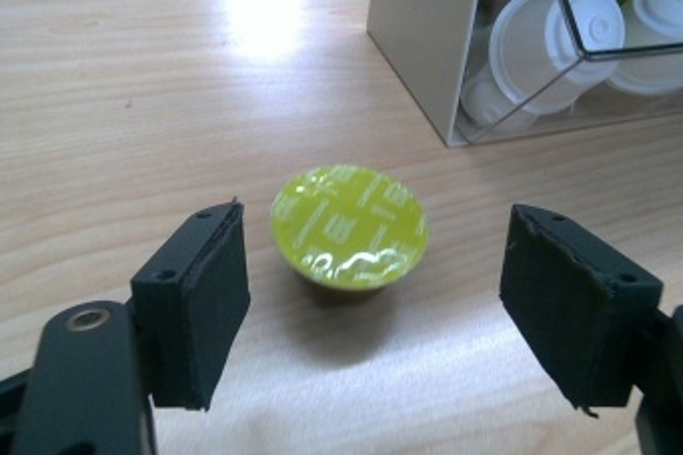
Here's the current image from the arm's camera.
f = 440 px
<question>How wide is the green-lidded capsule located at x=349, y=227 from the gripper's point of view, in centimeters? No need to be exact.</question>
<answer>5</answer>
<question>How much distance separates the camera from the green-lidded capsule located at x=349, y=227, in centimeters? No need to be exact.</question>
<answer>14</answer>
